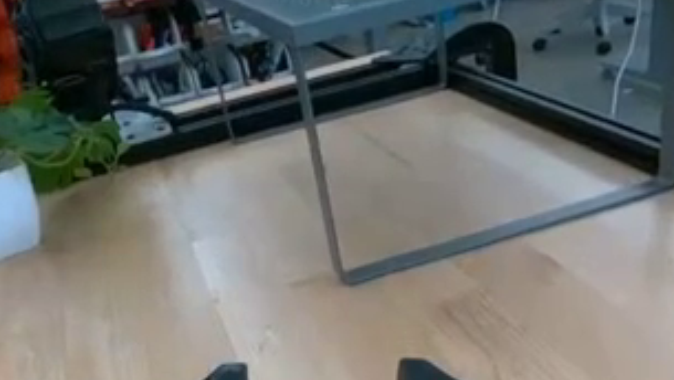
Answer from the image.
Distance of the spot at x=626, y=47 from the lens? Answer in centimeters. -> 336.2
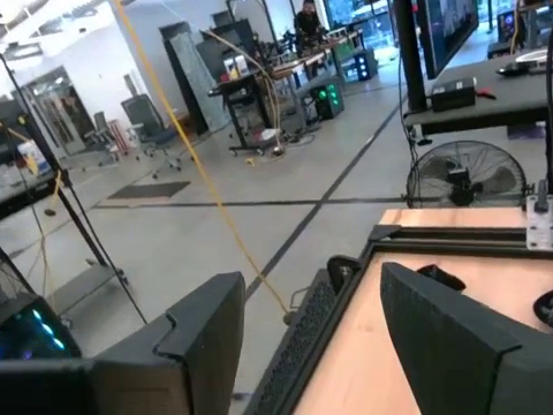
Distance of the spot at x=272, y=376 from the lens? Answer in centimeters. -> 94.4
